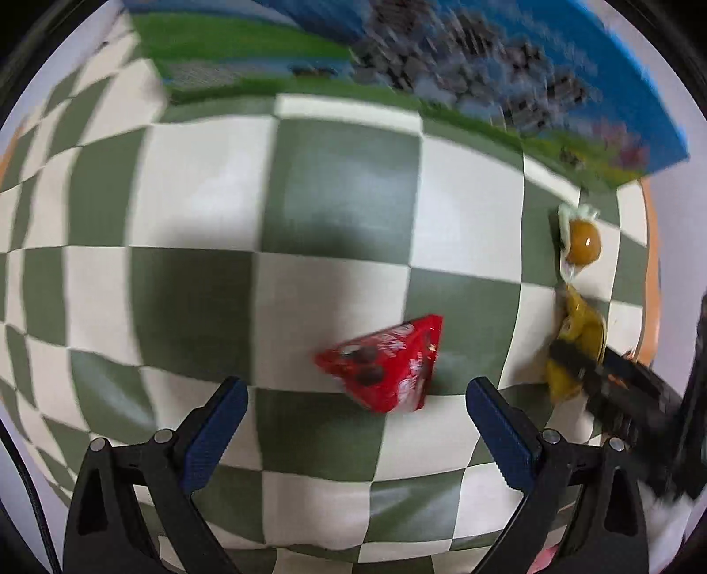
**Is pixel <312, 383> at less than 0.2 m from the camera?**
yes

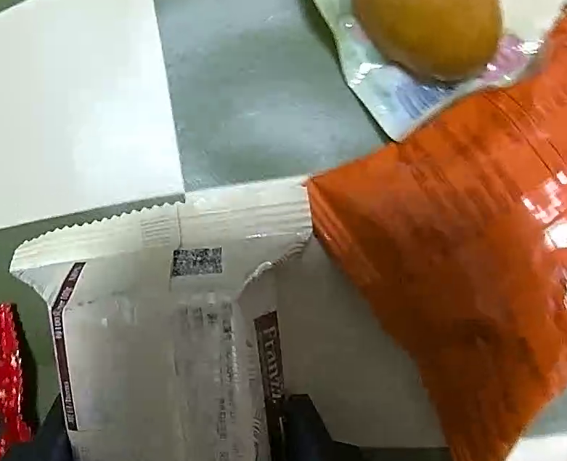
**Is pixel <425, 114> at less than 0.2 m from the camera?**
yes

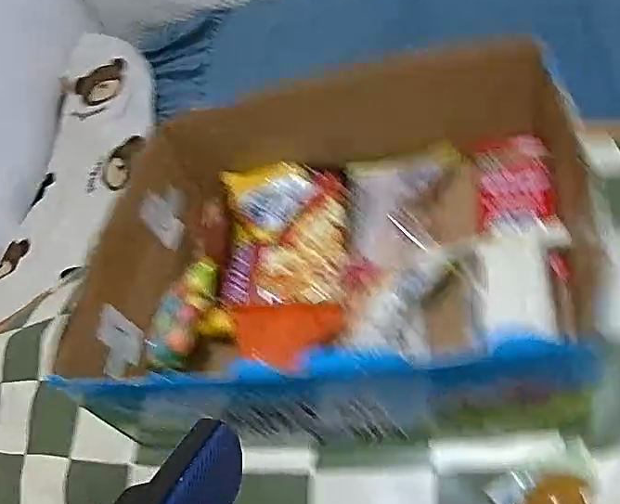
**Is pixel <375, 500> at less than 0.7 m from the camera?**
yes

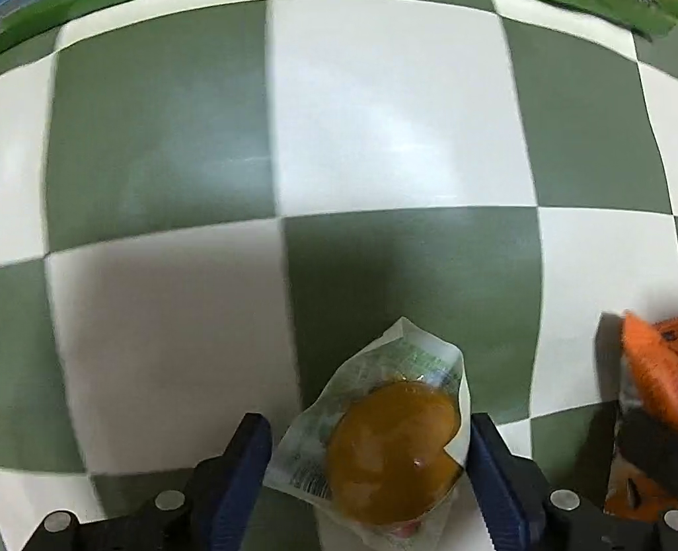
**Is pixel <425, 131> at less than 0.24 m from the camera?**
yes

